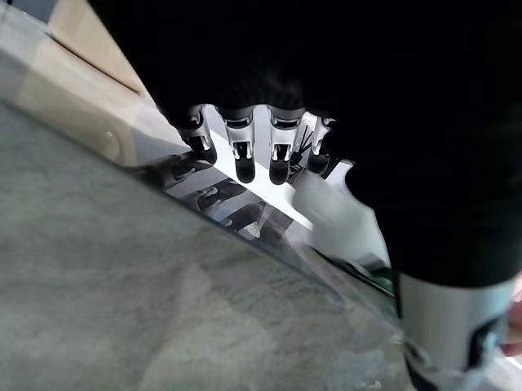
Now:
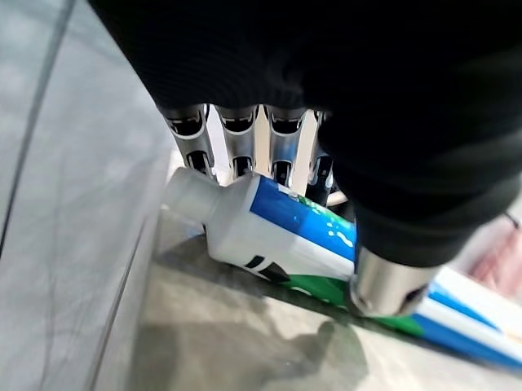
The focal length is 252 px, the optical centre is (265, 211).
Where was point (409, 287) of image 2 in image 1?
on the gripper
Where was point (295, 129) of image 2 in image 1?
on the gripper
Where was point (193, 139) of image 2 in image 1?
on the gripper
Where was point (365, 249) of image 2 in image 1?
on the gripper
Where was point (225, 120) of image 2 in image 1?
on the gripper
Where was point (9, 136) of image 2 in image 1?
out of view
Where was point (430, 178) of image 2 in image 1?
on the gripper
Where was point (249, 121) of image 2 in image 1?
on the gripper
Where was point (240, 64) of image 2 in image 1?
on the gripper
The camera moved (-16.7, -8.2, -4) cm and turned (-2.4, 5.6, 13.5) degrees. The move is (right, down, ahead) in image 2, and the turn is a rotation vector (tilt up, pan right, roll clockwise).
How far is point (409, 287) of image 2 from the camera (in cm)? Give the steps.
Same point in image 1: it moves with the camera, so can't triangulate
Depth ~ 8.8 cm
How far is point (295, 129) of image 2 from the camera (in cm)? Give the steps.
Same point in image 1: it moves with the camera, so can't triangulate
Depth ~ 12.7 cm
